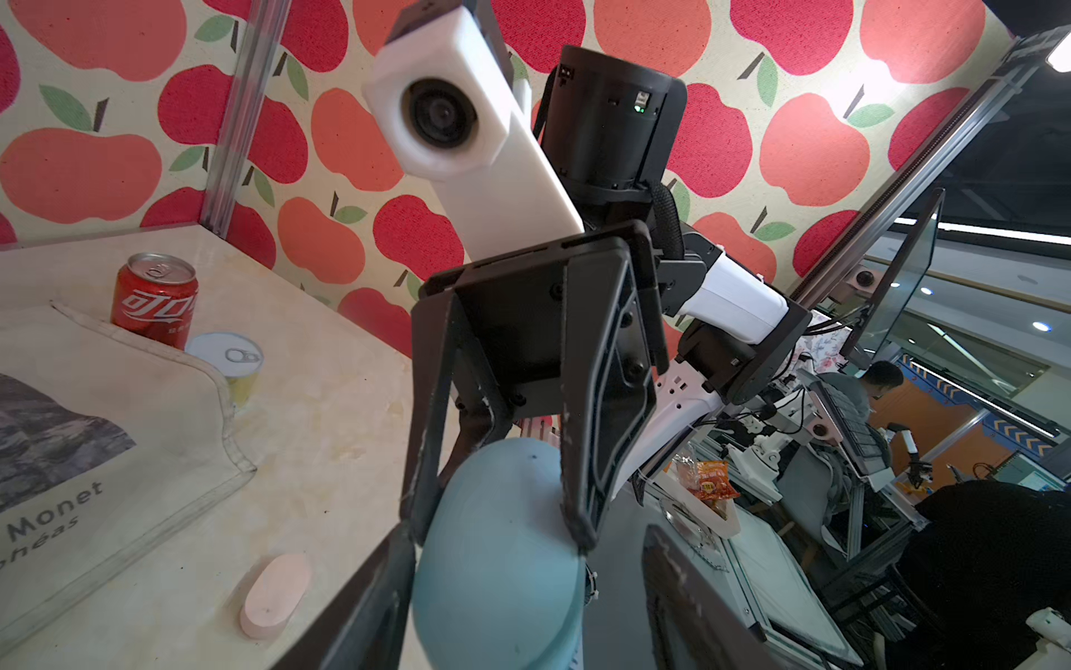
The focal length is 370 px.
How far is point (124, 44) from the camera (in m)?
0.498
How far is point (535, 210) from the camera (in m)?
0.136
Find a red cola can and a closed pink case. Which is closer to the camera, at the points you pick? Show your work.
Red cola can: at (154, 298), depth ≈ 39.6 cm
Closed pink case: at (276, 595), depth ≈ 32.6 cm
Comparison: 32.6 < 39.6
Closer to the camera: closed pink case
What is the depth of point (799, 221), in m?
0.658
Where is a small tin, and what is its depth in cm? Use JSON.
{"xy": [230, 362], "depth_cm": 43.4}
